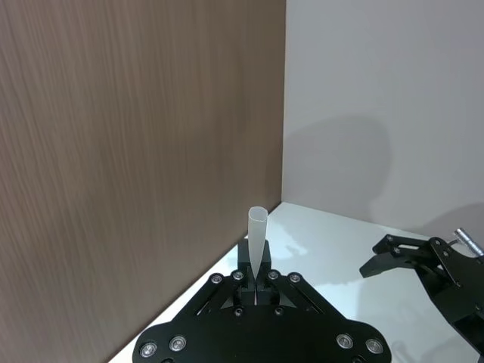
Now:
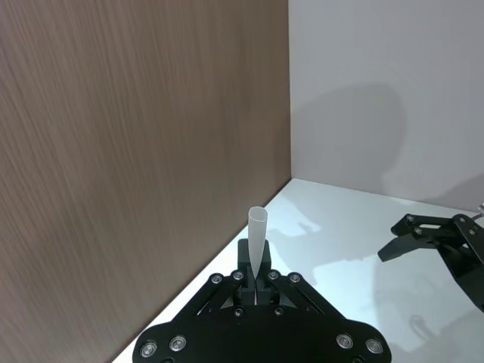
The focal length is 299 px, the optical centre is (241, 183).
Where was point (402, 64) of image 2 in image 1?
[390, 99]
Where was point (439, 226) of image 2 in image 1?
[417, 247]
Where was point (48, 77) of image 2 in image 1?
[58, 89]
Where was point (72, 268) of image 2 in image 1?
[61, 276]
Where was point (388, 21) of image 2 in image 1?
[377, 59]
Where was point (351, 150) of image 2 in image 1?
[340, 177]
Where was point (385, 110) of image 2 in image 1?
[373, 140]
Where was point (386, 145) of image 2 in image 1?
[373, 174]
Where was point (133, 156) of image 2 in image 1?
[131, 169]
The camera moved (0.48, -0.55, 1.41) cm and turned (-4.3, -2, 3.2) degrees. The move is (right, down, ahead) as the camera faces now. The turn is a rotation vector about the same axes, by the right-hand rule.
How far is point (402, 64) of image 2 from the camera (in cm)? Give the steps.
Same point in image 1: (390, 99)
Lens distortion: small
Corrected for the turn = (390, 99) rotated by (4.3, 2, -3.2) degrees = (402, 63)
Shift in y = 63 − 64 = -1 px, too small to triangulate
Estimated depth ≈ 59.1 cm
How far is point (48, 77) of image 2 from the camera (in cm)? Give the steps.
Same point in image 1: (58, 89)
Lens distortion: small
Corrected for the turn = (58, 89) rotated by (4.3, 2, -3.2) degrees = (62, 76)
Shift in x = 62 − 48 = 14 px
Pixels from centre = 62 − 241 = -179 px
Depth = (focal length × move right − pixels from centre × move ahead) / shift = (299 × 0.48 − (-179) × 1.41) / 14 = (143.52 − (-252.39)) / 14 = 395.91 / 14 = 28.3 cm
